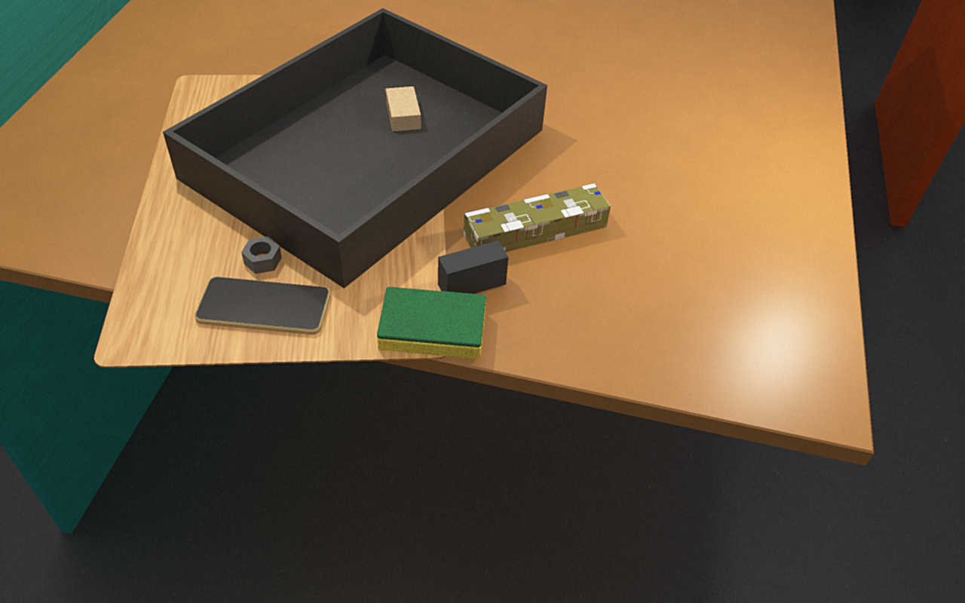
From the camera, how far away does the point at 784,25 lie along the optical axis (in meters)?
1.440

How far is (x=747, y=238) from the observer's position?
1.084 metres

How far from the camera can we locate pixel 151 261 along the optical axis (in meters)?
1.009

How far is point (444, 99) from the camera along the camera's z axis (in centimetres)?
124.7

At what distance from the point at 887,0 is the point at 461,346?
2768 mm

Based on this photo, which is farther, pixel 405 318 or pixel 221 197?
pixel 221 197

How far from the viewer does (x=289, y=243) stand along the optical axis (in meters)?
1.012

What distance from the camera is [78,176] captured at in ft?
3.632

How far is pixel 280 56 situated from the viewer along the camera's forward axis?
1.311m

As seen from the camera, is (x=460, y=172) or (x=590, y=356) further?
(x=460, y=172)

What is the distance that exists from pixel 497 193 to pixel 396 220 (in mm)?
168

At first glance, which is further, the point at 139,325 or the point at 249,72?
the point at 249,72

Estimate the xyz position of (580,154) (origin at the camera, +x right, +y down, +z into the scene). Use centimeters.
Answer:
(13.6, -20.4, 118.4)

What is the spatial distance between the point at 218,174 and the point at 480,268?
0.340 metres

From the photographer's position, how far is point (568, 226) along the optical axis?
105.7 cm

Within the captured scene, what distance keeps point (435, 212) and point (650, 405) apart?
0.369 meters

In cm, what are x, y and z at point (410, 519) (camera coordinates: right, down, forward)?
(-13.4, 40.8, 159.7)
